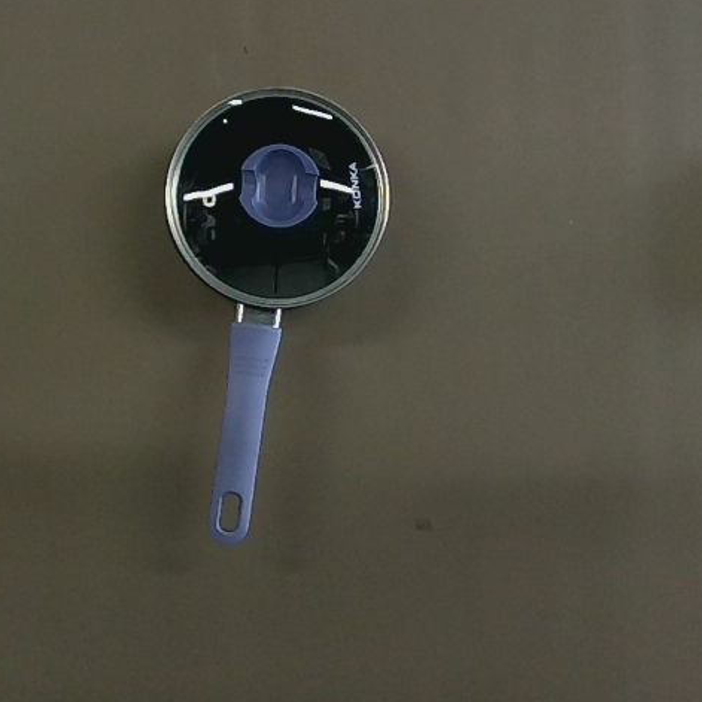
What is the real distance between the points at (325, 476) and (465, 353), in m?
0.16
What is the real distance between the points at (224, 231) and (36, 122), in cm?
19.1
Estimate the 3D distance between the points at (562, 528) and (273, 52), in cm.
47.4
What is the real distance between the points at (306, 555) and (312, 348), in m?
0.17
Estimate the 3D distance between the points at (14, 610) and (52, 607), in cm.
3.1
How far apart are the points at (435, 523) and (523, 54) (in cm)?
41.5
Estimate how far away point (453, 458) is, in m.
0.85
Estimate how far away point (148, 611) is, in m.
0.84
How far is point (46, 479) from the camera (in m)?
0.85
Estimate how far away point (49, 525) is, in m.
0.85
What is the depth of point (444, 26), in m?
0.91
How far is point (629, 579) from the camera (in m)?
0.85
